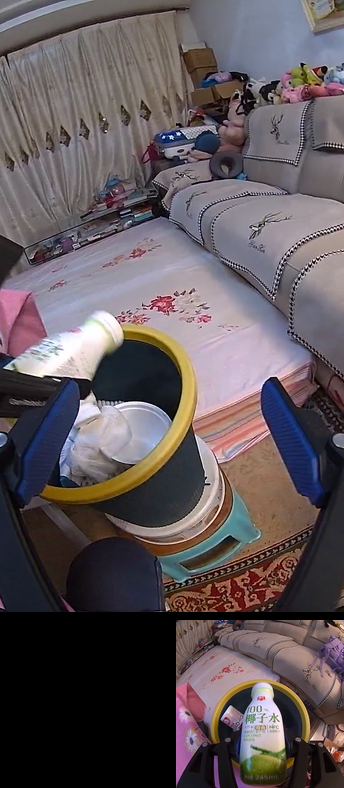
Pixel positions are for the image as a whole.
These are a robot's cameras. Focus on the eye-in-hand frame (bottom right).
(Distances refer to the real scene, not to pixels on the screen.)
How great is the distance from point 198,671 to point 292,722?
164.0 centimetres

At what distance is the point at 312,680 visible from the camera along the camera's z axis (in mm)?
487

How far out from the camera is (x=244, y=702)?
8.40 inches

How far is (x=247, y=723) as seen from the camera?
86mm

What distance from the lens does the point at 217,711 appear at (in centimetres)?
16.3

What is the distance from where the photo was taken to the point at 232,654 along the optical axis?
1097mm

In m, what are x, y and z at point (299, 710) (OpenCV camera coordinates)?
(0.090, 0.015, 0.164)

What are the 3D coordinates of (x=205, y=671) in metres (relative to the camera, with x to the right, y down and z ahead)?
(-0.919, -0.552, 1.012)

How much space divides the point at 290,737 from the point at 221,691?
0.868m

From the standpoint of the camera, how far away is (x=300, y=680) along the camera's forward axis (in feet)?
1.904

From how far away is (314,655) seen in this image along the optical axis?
0.547 meters

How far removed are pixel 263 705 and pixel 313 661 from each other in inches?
28.32

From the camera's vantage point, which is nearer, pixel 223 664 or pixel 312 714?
pixel 312 714

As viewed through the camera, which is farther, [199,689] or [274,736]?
[199,689]

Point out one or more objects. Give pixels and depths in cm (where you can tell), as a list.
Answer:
- yellow-rimmed dark bin (305, 713): 15.2 cm
- pink flowered cloth (178, 723)

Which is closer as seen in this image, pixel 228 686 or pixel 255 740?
pixel 255 740

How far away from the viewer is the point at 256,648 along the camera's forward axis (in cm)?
71.3

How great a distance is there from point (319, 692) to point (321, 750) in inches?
23.32
